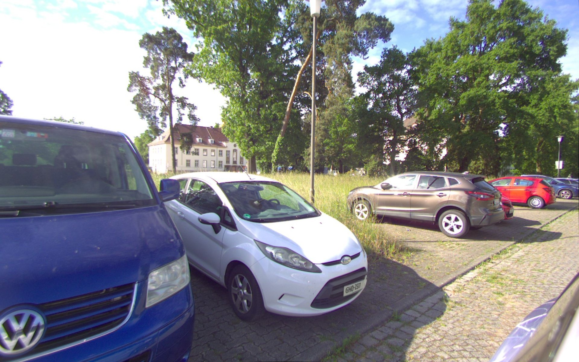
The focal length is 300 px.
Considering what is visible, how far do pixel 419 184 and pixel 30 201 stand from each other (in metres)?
8.53

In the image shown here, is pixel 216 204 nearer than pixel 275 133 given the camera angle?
Yes

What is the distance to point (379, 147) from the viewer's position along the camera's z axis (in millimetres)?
46563

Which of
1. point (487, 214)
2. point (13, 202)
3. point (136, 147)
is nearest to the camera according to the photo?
point (13, 202)

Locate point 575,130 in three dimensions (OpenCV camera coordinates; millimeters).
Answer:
(57789, -8959, 59701)

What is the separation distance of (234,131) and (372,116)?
17.5m

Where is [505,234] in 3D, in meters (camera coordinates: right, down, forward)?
(5.69, 1.41, 7.75)

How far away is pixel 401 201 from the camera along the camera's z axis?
8.42 meters

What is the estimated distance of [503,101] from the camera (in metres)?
36.9

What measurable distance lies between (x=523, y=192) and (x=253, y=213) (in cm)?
1543

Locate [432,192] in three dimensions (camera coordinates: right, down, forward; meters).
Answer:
(3.85, 0.36, 7.83)

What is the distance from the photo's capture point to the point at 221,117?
3578 cm

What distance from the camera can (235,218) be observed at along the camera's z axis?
16.2 feet

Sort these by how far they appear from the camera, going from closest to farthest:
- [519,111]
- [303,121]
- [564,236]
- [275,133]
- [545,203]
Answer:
[564,236] → [545,203] → [303,121] → [275,133] → [519,111]

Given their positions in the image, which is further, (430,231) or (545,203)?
(545,203)

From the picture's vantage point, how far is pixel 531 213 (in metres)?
11.8

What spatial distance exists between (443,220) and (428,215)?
367mm

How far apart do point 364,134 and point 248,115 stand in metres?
17.9

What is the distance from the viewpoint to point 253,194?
17.3 feet

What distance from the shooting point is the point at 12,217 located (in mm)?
1601

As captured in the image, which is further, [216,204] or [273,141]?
[273,141]

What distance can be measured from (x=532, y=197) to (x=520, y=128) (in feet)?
102

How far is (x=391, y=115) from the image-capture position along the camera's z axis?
33669 mm
